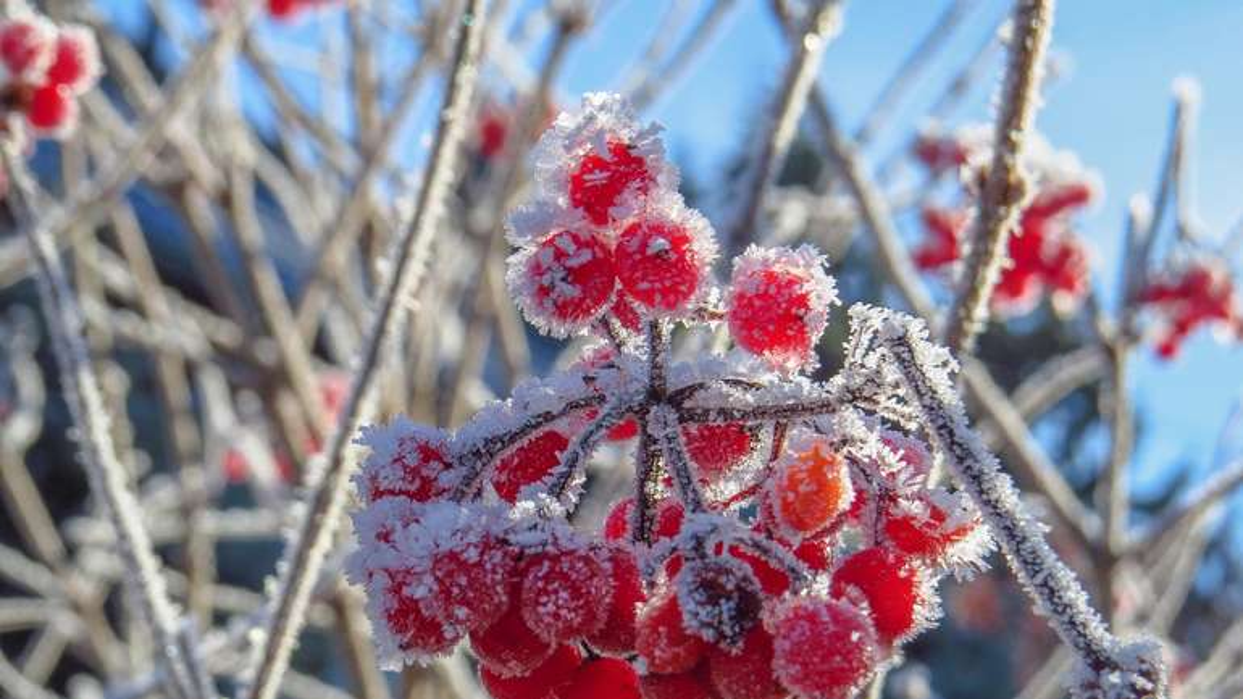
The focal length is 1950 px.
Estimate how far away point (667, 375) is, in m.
0.139
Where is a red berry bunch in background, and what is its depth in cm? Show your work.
Pixel: (1033, 234)
Edge pixels: (916, 146), (1087, 283)
Span in the image = √((1087 - 916)² + (283 - 146)²) = 219 px
Physical span ≈ 3.8 cm
Depth = focal length · physical span / span in the image = 1950 · 3.8 / 219 = 33.8 cm
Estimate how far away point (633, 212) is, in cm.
14.1
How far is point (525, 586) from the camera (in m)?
0.135
